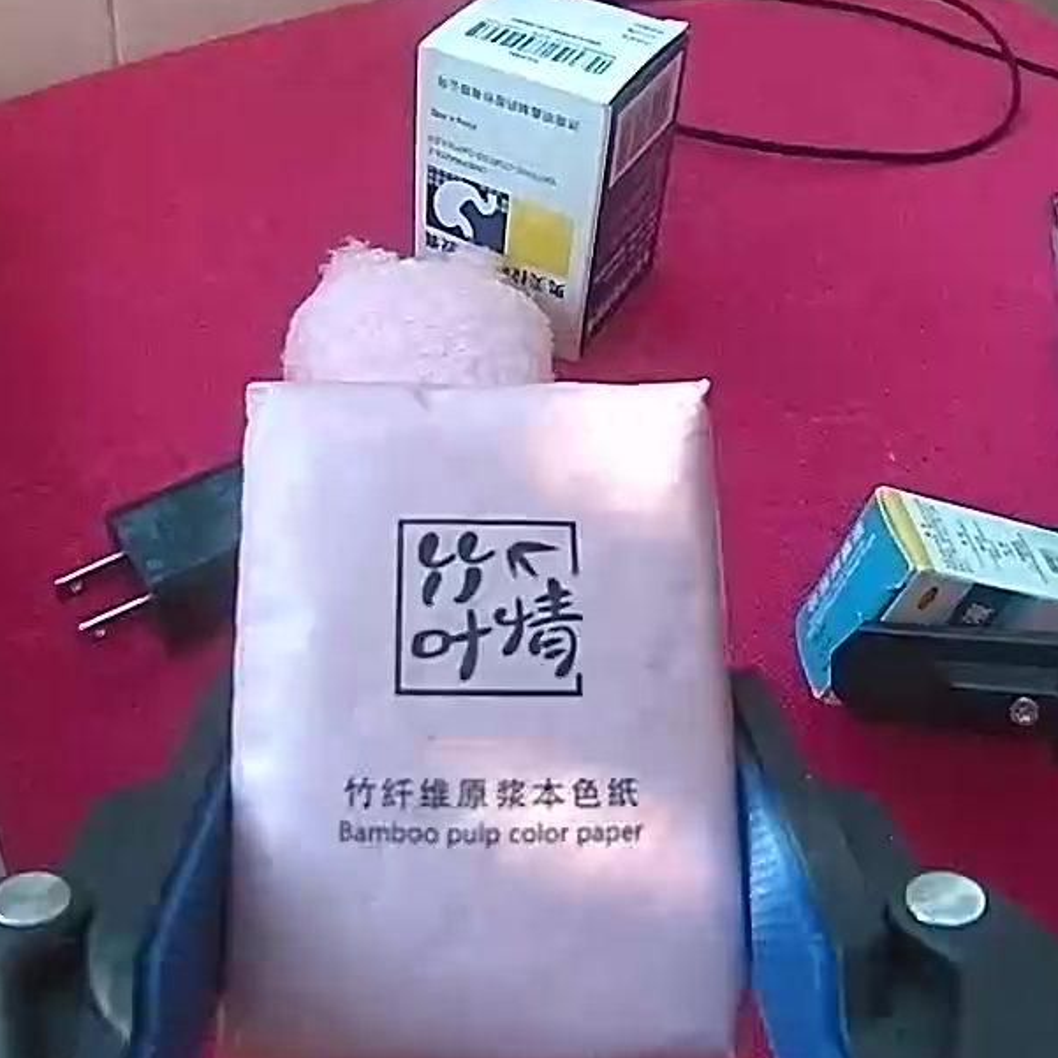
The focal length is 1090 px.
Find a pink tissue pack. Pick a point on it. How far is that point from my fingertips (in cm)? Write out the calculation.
Where the fingertips would meet: at (484, 689), depth ≈ 13.1 cm
Pink tissue pack: at (483, 712), depth ≈ 9.7 cm
Forward = object depth - fingertip depth = 9.7 - 13.1 = -3.4 cm
Right of the fingertips ≈ 0.0 cm
Down from the fingertips ≈ -0.7 cm
Total distance = √(forward² + right² + down²) = √((-3.4)² + 0.0² + (-0.7)²) = 3.5 cm
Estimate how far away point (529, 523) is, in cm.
10.4
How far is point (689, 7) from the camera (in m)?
0.462
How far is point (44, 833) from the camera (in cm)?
18.0
